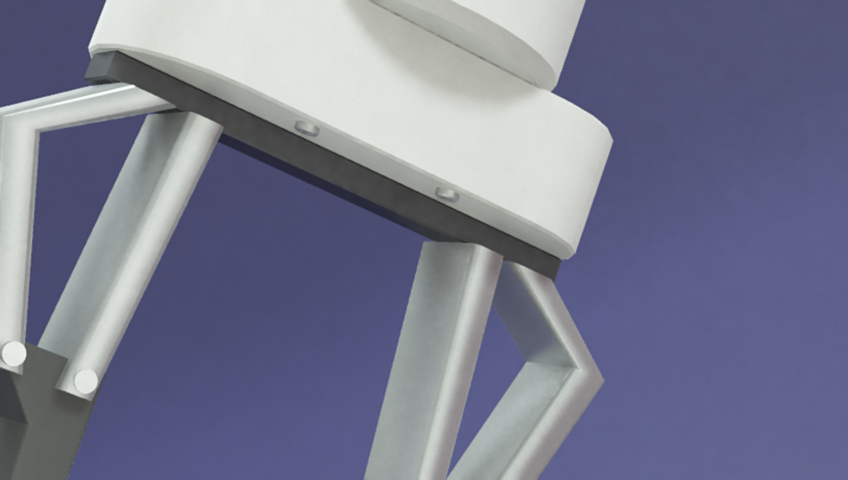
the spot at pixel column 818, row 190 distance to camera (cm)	168
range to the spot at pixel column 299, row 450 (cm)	158
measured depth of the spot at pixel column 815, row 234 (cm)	166
